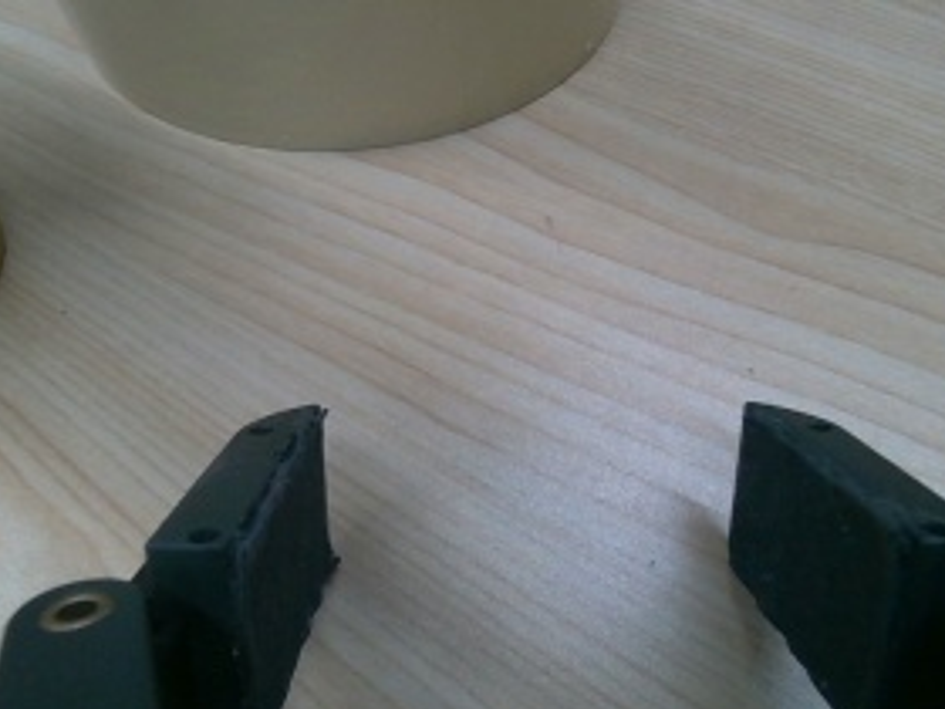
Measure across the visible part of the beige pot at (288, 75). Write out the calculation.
Actual size ~ 9.9 cm
Edge pixels: (106, 74), (568, 74)
Apparent size = 568 - 106 = 462 px
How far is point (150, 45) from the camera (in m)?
0.140
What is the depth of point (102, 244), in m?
0.138
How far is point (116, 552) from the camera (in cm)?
10.7
